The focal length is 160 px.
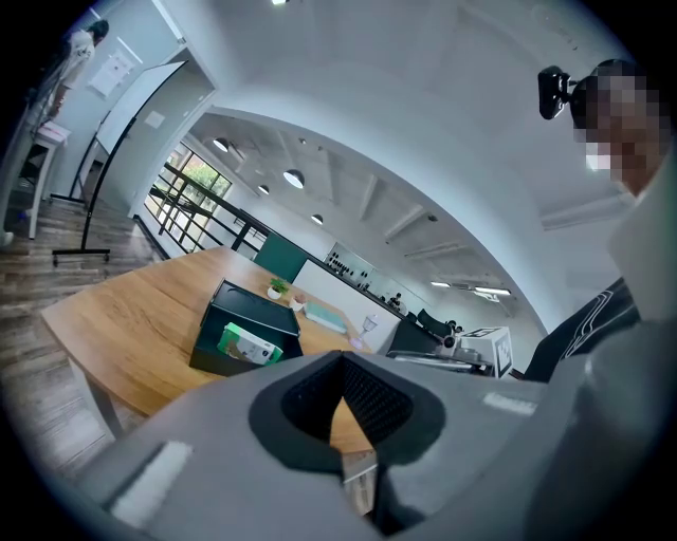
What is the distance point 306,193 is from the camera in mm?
6643

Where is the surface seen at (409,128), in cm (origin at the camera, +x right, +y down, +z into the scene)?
(82.7, -168.7, 142.0)

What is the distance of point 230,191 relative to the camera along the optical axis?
600.5 centimetres

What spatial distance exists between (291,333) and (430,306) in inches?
316.31

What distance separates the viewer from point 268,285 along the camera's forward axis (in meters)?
0.79

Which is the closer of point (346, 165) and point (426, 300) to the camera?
point (346, 165)

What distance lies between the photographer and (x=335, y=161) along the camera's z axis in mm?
3796

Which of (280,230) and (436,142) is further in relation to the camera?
(280,230)

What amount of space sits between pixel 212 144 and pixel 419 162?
5.92 metres

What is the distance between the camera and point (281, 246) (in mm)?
1343

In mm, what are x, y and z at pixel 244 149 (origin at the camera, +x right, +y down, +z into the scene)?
(-3169, -4064, 4102)

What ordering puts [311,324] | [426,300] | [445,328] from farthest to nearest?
[426,300] > [445,328] > [311,324]

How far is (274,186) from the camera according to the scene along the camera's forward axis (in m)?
6.36

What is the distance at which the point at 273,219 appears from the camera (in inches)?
275.03

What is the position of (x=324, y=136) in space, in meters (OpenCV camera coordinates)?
(-0.166, -1.428, 1.399)

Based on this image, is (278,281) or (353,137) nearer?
(278,281)

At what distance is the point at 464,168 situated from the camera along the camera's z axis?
1.43m

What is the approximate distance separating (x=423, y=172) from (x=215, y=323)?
197.5cm

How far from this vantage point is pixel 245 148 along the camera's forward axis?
4089mm

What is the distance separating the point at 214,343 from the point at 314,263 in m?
1.07

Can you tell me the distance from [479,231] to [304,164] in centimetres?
522.7

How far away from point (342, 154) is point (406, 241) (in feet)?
16.62

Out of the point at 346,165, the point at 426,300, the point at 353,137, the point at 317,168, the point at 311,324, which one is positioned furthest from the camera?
the point at 426,300
